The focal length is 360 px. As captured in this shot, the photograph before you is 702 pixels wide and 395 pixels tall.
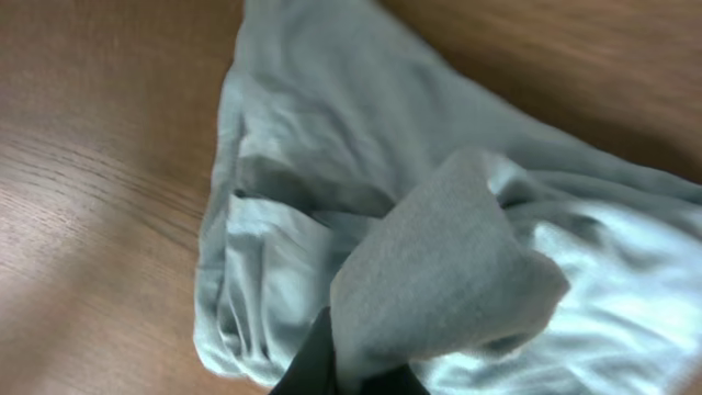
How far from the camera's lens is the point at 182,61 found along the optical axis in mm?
191

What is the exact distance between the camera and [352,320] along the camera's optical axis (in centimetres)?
7.7

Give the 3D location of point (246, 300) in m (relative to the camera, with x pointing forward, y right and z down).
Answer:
(0.186, -0.053, 0.054)

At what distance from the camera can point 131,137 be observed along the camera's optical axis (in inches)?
8.03

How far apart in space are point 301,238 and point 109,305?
149 millimetres

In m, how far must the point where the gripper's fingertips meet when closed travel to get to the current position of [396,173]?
0.100

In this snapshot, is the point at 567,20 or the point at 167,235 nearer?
the point at 567,20

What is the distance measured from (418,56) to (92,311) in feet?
0.838

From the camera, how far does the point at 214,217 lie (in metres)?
0.200

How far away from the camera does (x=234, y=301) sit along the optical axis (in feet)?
0.620

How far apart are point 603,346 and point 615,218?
0.067m

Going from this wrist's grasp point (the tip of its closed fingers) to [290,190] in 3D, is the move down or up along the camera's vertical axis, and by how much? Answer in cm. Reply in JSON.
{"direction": "up", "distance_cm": 3.8}

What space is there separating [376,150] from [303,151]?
0.038 meters

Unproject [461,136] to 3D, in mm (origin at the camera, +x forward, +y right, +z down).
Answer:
(173, 55, -29)

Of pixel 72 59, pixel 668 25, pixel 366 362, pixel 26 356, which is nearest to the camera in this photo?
pixel 366 362

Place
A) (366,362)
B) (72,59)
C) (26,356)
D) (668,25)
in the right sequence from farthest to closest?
(26,356) → (72,59) → (668,25) → (366,362)

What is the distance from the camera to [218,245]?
0.197m

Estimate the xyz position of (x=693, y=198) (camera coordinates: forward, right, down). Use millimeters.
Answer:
(159, 156, 1)

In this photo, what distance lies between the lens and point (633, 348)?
174 mm

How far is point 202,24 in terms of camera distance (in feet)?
0.607

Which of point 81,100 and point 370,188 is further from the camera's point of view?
point 81,100

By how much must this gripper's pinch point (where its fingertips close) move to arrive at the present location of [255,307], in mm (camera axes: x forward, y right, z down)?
(90, -48, 23)

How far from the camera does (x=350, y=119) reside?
18.0 centimetres

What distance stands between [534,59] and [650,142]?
0.067m

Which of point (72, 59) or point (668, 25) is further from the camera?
point (72, 59)

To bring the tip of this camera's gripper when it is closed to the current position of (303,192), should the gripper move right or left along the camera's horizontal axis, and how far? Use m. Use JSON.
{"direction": "left", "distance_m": 0.023}

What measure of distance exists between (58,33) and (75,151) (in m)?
0.066
